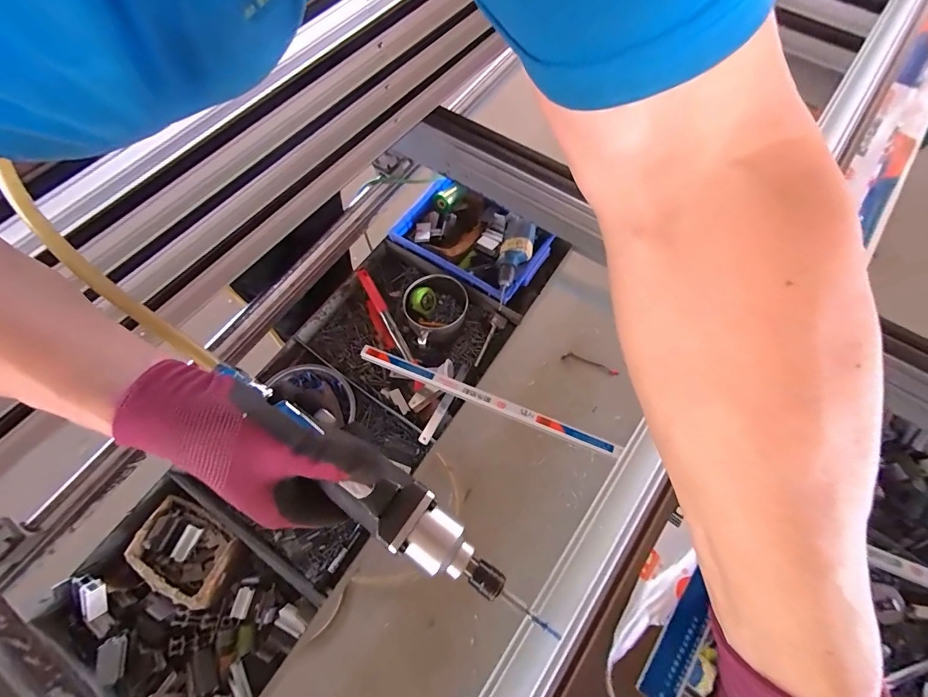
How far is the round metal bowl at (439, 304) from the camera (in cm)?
93.4
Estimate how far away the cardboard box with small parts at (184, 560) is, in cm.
71.8
